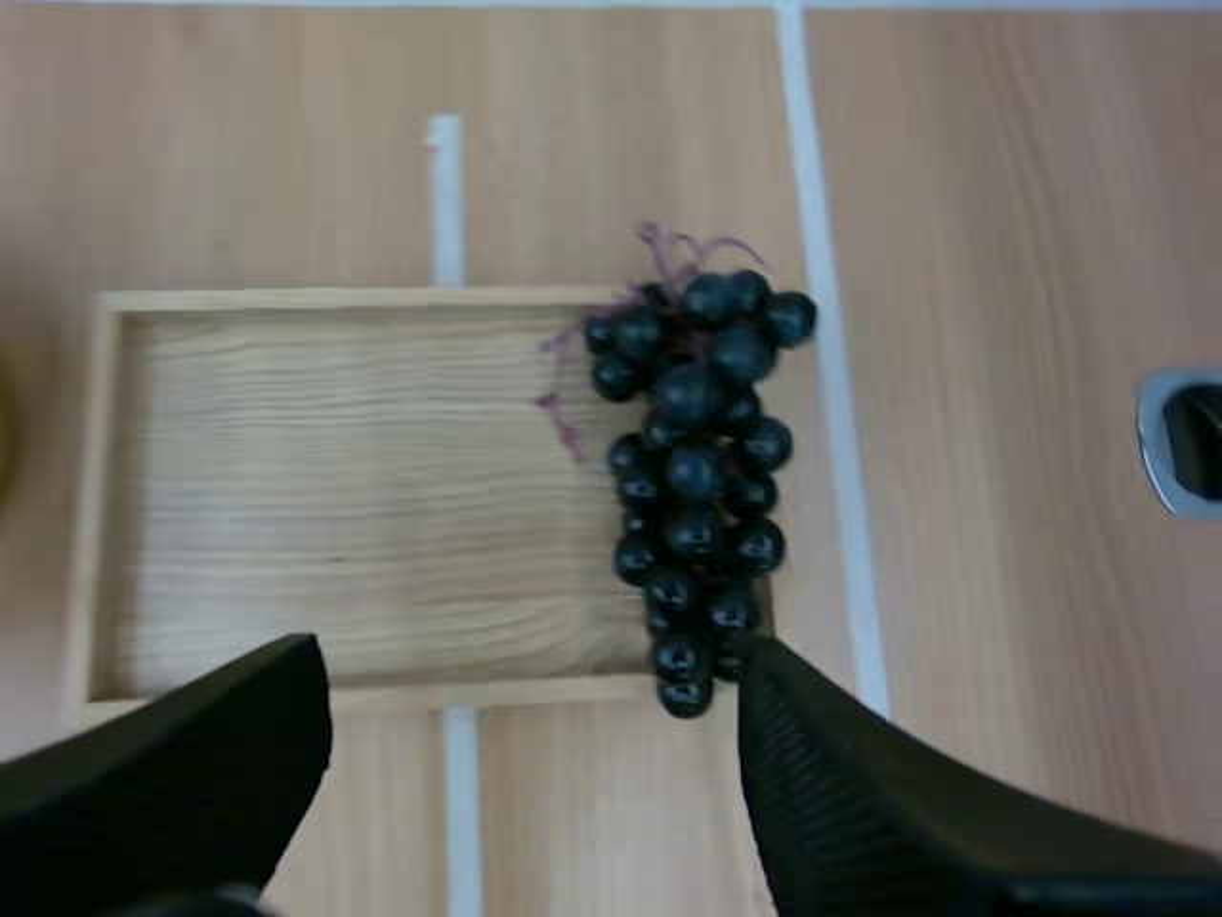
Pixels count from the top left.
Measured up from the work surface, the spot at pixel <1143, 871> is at ten inches.
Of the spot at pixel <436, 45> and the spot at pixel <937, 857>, the spot at pixel <436, 45> is lower.
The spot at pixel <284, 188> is zero inches above the work surface.
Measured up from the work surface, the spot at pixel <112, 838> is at nine inches.
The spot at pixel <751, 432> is two inches above the work surface.
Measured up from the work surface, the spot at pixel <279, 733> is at eight inches.
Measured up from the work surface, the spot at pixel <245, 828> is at eight inches.
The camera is twelve inches above the work surface.
